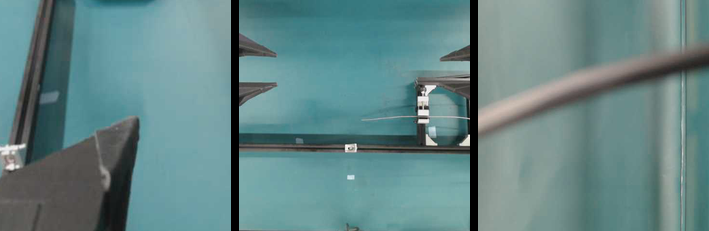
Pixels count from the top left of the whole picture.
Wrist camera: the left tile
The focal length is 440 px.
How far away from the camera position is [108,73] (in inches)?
22.72

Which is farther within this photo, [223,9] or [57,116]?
[223,9]

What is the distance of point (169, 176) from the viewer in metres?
0.447

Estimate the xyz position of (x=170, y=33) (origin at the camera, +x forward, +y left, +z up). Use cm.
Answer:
(64.1, -8.1, 12.1)

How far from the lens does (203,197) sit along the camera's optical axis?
426 millimetres

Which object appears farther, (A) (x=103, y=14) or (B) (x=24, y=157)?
(A) (x=103, y=14)

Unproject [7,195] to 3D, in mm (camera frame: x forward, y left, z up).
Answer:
(83, 20, -15)

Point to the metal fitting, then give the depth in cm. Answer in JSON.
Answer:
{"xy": [11, 155], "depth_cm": 40.2}

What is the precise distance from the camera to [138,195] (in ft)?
1.415

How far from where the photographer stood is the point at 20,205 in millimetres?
79

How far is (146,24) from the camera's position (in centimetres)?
66.1

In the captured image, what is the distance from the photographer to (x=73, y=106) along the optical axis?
53.4cm

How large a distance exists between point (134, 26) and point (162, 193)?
0.310 metres

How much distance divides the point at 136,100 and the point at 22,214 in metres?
0.462

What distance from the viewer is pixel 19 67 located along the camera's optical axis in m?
0.593

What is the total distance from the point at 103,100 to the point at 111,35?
0.470ft

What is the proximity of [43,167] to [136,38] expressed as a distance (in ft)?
1.819

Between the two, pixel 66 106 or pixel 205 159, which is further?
pixel 66 106
